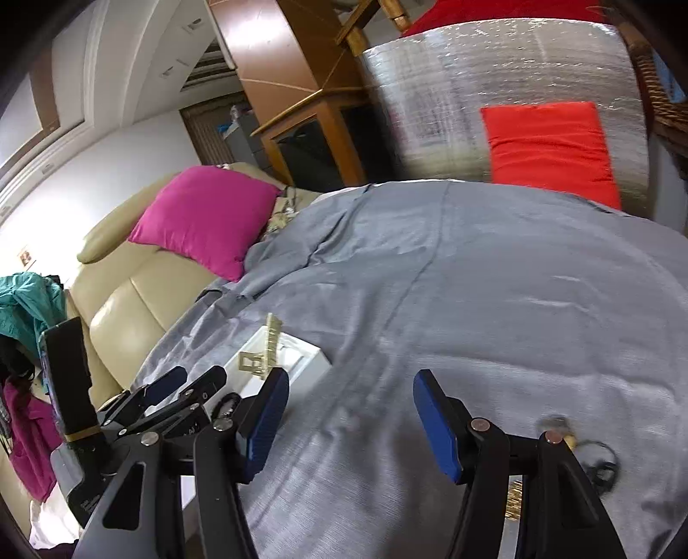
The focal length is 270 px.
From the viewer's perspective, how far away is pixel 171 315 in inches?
23.11

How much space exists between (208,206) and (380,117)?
70.7cm

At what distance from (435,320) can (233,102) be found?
5.289 m

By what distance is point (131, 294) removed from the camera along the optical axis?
1.824 ft

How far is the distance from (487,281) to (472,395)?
0.639 ft

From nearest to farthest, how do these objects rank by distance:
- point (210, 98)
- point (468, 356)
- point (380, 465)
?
point (380, 465)
point (468, 356)
point (210, 98)

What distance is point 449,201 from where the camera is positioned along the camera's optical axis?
51.4 centimetres

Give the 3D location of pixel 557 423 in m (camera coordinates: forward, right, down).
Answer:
(0.160, 0.184, 0.105)

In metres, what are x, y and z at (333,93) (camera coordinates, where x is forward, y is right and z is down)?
(0.701, -0.051, -0.726)

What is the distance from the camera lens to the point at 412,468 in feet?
0.648

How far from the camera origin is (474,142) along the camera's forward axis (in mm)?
719

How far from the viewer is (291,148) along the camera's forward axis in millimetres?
930

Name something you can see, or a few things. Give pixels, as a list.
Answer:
- clip (265,353)
- tray (301,357)

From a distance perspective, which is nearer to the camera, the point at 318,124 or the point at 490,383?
the point at 490,383

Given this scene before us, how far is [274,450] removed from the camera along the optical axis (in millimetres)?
246

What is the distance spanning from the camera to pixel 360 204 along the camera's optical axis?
0.637m

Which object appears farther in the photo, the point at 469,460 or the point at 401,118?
the point at 401,118

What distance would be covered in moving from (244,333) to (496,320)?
0.423 metres
